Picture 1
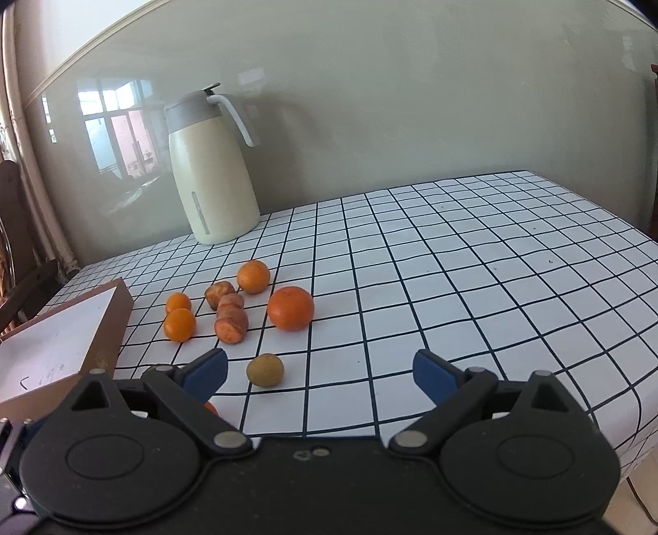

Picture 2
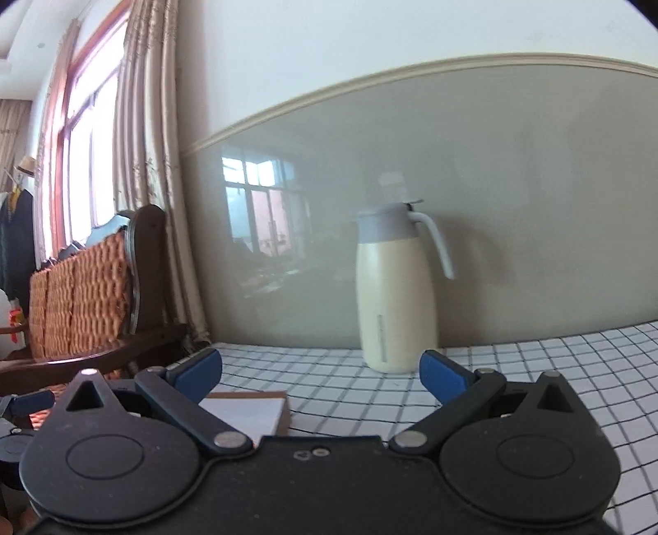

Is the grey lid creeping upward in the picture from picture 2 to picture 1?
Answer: yes
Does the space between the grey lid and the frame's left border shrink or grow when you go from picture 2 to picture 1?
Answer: shrink
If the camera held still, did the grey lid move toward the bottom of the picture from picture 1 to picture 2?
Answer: yes
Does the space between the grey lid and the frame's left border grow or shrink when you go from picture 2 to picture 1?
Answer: shrink
